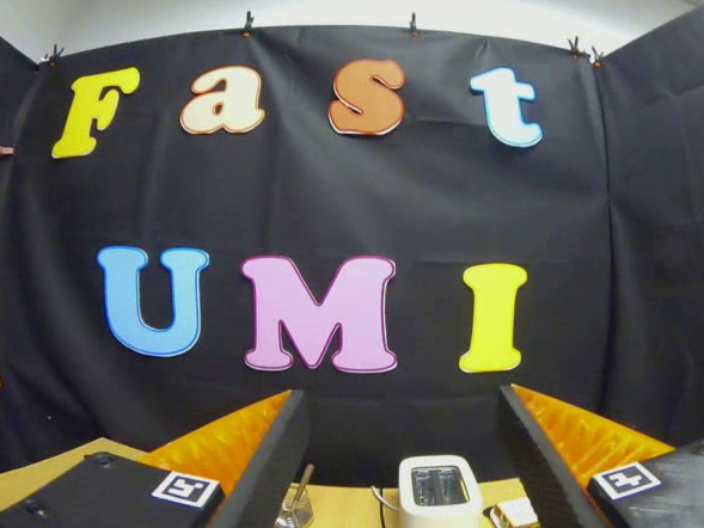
the spot at x=485, y=208 camera range = 956 millimetres
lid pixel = not in this picture
the spot at x=669, y=218 depth value = 748 millimetres
white toaster (x, y) = x=440, y=502
